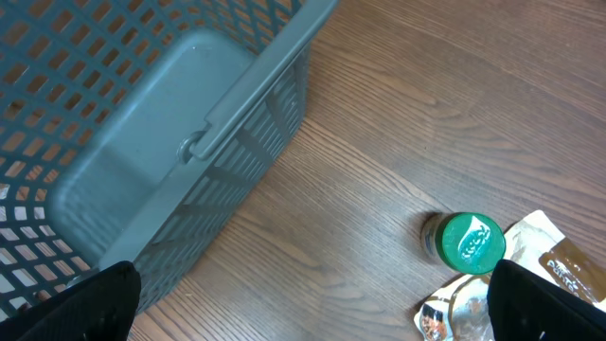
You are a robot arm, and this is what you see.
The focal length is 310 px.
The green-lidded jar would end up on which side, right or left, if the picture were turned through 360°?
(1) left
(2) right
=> 2
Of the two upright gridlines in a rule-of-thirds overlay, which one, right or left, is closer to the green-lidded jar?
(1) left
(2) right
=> 2
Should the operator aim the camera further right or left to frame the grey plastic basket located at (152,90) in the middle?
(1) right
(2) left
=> 2
